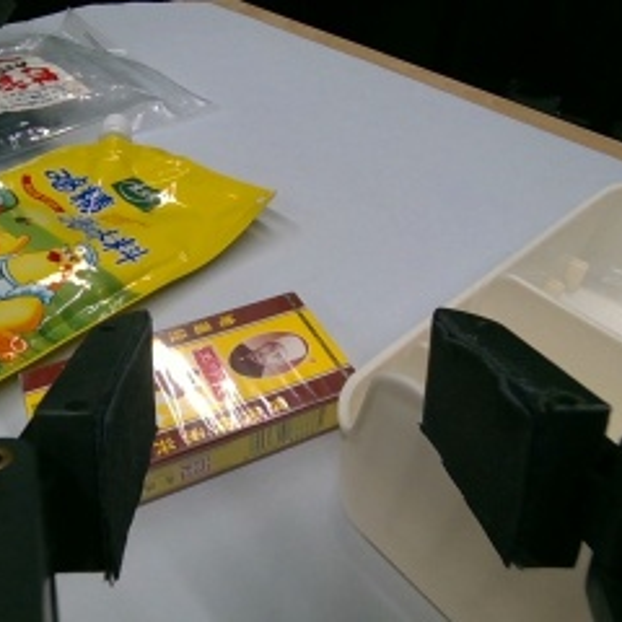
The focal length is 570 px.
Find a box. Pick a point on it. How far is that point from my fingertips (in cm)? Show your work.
Where the fingertips would meet: pixel (287, 343), depth ≈ 11.2 cm
Box: pixel (252, 369), depth ≈ 22.0 cm
Forward = object depth − fingertip depth = 22.0 − 11.2 = 10.8 cm
Right of the fingertips ≈ -0.5 cm
Down from the fingertips ≈ 1.6 cm
Total distance = √(forward² + right² + down²) = √(10.8² + (-0.5)² + 1.6²) = 10.9 cm
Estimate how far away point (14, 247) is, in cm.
27.5
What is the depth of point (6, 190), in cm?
31.8
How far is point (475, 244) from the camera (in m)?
0.32
